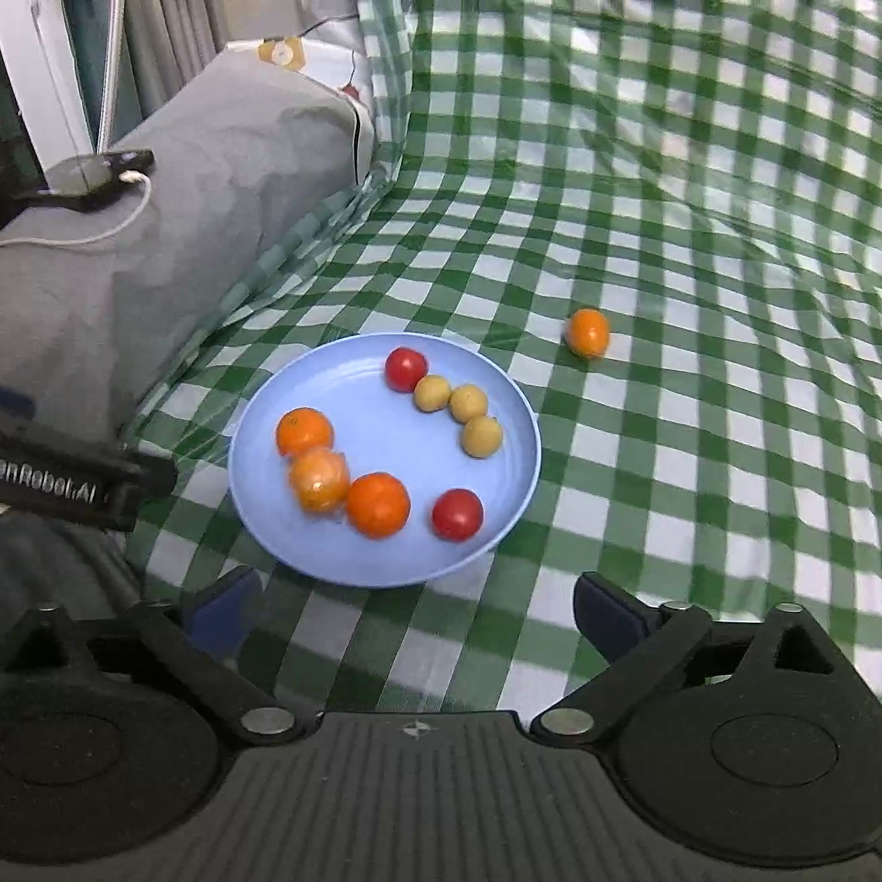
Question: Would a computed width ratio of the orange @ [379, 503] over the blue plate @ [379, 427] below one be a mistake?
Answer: no

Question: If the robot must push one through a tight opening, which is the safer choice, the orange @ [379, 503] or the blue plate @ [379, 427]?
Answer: the orange

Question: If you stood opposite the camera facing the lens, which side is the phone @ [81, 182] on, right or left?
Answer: right

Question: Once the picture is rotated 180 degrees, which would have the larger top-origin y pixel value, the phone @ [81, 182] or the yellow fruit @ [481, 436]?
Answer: the phone

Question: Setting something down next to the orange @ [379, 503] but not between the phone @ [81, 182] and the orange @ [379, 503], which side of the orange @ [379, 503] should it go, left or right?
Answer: right

